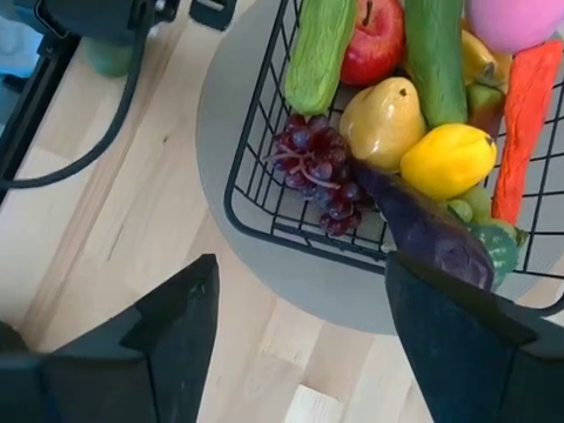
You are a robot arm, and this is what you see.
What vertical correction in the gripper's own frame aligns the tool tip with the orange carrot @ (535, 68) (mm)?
up by 57 mm
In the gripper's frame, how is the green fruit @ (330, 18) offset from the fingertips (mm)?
right by 40 mm, up by 90 mm, forward by 206 mm
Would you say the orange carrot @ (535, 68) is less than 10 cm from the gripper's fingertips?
no
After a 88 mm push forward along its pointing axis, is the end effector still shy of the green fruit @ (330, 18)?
yes
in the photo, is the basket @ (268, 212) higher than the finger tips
yes
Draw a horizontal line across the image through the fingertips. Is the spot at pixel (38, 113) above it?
yes
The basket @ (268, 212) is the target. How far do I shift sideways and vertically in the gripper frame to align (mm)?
left by 3 mm, down by 70 mm
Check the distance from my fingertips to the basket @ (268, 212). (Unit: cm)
~24.6 cm
